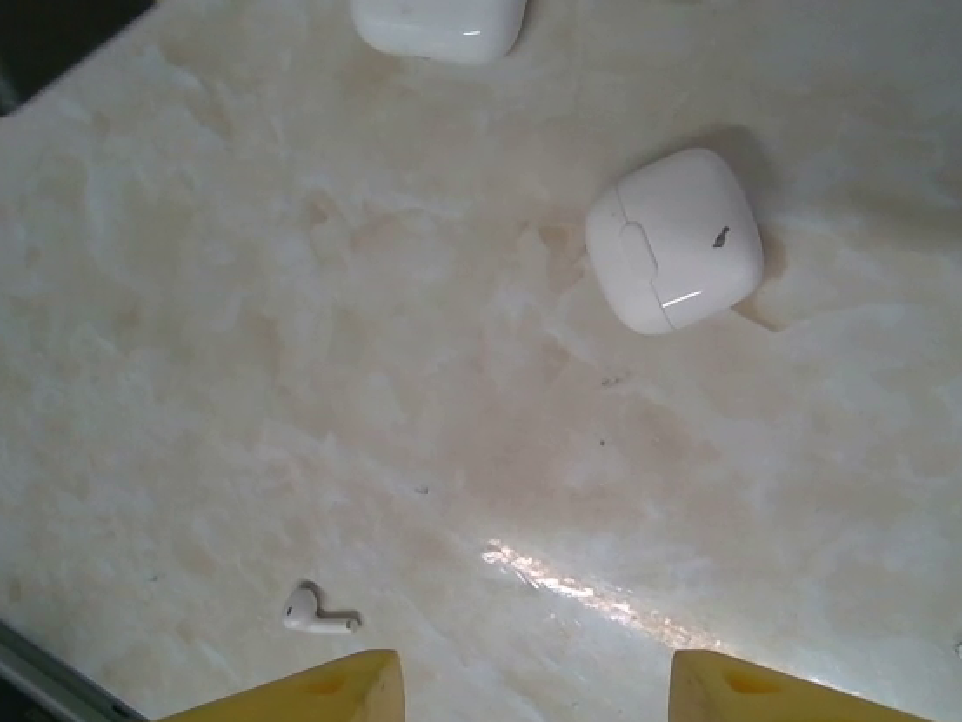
Moving the earbud over to the white charging case at (674,235) requires a horizontal shift in the frame to the right.
The way the white charging case at (674,235) must go, vertically in the frame, to land at the earbud is down.
versus the white charging case at (674,235), the earbud in camera depth: farther
